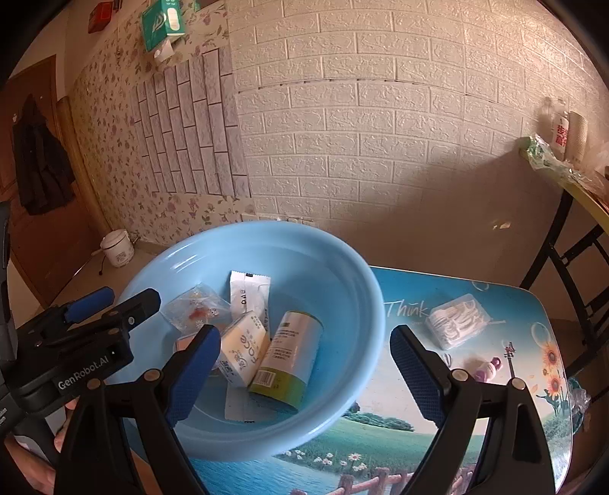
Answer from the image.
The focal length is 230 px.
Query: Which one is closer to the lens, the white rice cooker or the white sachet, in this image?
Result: The white sachet
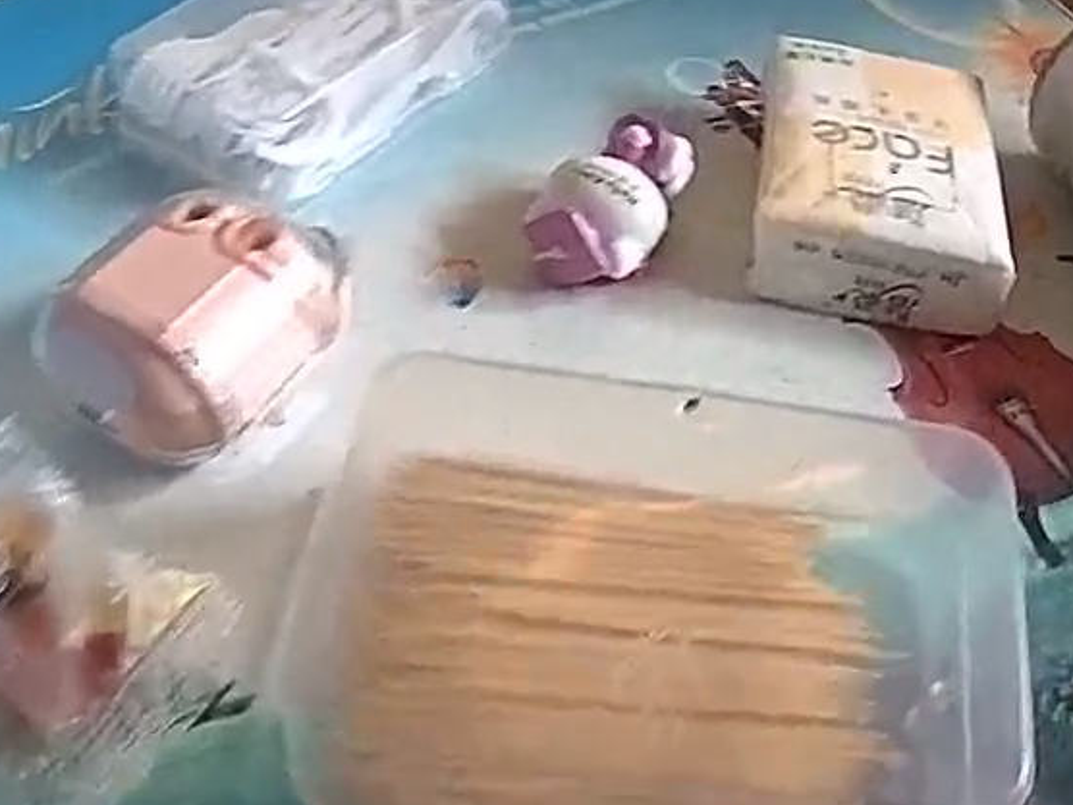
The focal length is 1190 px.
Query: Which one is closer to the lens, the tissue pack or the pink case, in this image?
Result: The pink case
